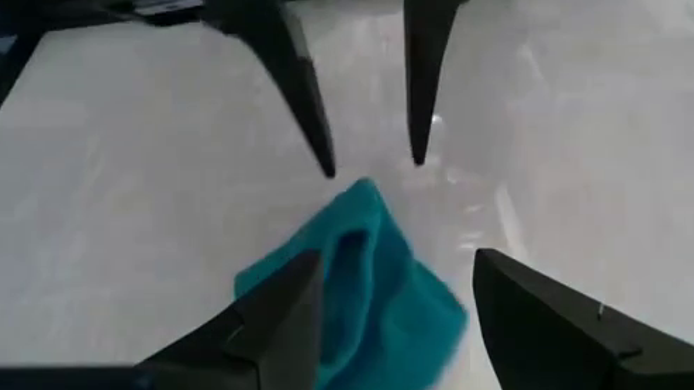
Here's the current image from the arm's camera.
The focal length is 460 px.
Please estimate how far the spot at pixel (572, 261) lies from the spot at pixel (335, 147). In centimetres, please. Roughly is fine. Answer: Approximately 14 centimetres
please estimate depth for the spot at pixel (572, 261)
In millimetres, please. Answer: Approximately 210 millimetres
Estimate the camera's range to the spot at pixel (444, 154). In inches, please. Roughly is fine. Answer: Approximately 10 inches
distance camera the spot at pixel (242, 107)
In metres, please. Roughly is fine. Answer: Approximately 0.30 metres
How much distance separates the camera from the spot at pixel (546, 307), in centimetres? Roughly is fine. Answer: Approximately 7 centimetres
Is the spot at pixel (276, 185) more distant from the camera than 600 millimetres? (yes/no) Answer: No
